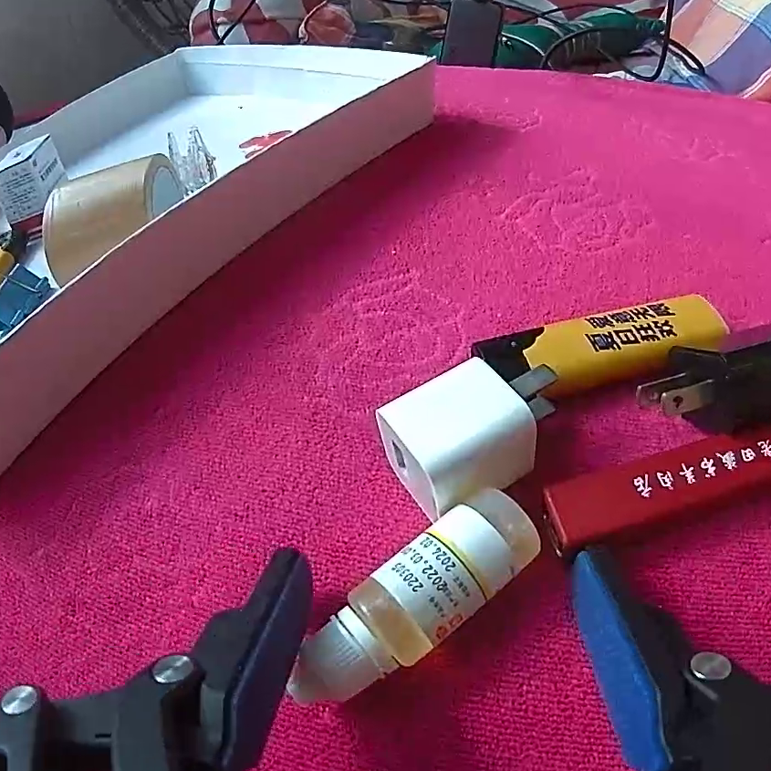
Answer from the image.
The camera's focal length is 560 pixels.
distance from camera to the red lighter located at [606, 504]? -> 12.3 cm
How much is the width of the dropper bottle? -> 2.0 cm
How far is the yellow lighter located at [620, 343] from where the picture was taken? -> 15.3 cm
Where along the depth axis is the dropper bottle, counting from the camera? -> 10.4 cm
